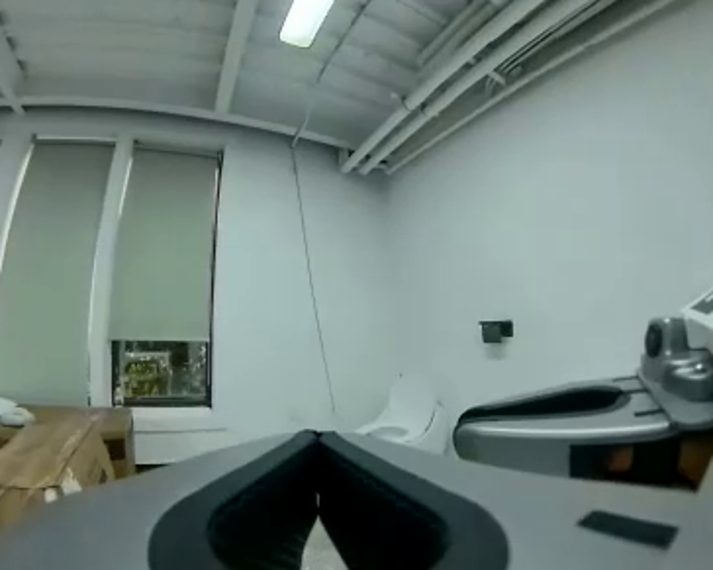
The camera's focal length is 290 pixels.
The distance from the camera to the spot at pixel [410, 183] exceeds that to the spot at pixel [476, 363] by 0.67 meters.
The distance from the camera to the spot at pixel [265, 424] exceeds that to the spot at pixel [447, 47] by 0.44 meters.
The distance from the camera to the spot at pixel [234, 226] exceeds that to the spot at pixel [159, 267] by 0.30 meters.
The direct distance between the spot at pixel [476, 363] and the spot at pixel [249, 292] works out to 1.68 meters.
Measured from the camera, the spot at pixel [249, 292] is 2.09 meters away.
